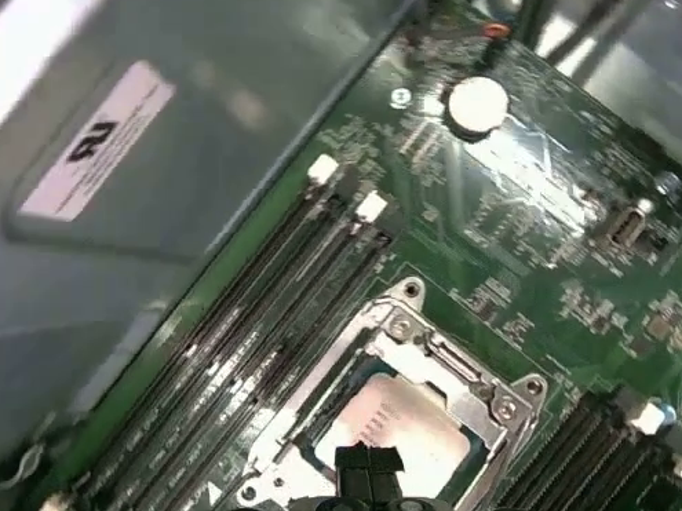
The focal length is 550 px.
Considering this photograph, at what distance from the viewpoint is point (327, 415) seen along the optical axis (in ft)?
0.638

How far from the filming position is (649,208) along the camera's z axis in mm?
196

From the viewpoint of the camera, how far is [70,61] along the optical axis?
0.071 metres

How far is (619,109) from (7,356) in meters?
0.223

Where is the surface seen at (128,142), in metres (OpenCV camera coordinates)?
(-0.039, -0.021, 0.099)

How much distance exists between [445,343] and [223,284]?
8.4cm

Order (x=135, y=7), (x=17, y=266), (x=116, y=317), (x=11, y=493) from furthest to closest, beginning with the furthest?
(x=11, y=493) > (x=116, y=317) > (x=17, y=266) > (x=135, y=7)

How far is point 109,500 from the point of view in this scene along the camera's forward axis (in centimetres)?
19.5

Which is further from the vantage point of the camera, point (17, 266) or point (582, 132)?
point (582, 132)

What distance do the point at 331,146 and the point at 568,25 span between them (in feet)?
0.359

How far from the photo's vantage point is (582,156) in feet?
0.662

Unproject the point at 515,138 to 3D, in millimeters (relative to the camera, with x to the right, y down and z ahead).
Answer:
(65, -43, 202)

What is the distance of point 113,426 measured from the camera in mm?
200

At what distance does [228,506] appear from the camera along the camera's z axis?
199mm

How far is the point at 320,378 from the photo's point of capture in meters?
0.198

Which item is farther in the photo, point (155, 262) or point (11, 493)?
point (11, 493)

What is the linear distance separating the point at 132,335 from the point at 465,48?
160 millimetres

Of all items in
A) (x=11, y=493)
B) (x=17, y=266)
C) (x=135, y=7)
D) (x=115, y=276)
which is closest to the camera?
(x=135, y=7)

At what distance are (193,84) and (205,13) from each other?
17 millimetres

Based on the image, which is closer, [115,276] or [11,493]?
[115,276]

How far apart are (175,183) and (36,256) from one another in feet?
0.133

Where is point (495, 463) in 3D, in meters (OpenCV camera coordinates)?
(0.056, 0.075, 0.195)

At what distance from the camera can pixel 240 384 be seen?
20.0 centimetres
